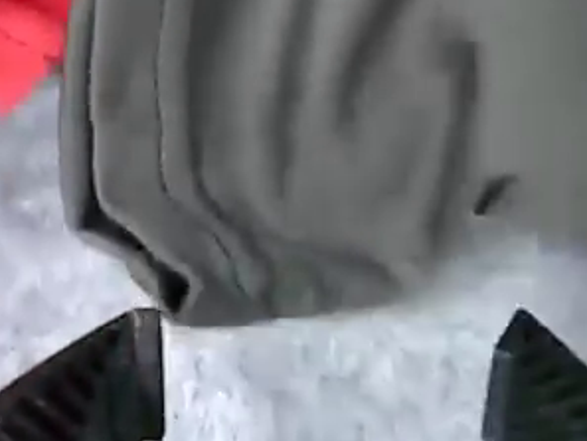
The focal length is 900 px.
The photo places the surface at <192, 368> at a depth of 168 mm.
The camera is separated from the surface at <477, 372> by 171 mm.
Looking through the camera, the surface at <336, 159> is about 145 mm away.
